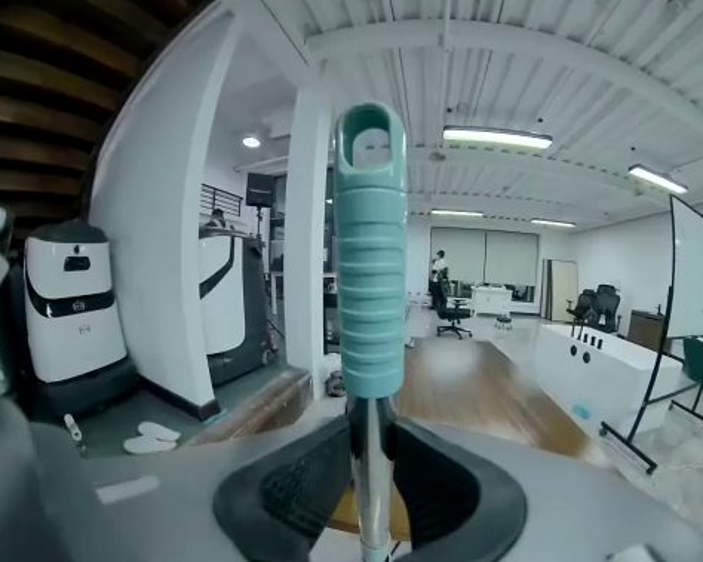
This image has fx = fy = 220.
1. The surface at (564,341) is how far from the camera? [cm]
approx. 161.2 centimeters
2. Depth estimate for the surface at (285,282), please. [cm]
approx. 172.6 centimeters
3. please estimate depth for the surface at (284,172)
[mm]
approx. 7841 millimeters
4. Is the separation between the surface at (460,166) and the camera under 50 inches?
no
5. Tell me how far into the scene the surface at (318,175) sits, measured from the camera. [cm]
approx. 167.6 centimeters
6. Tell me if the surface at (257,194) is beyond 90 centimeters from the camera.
yes
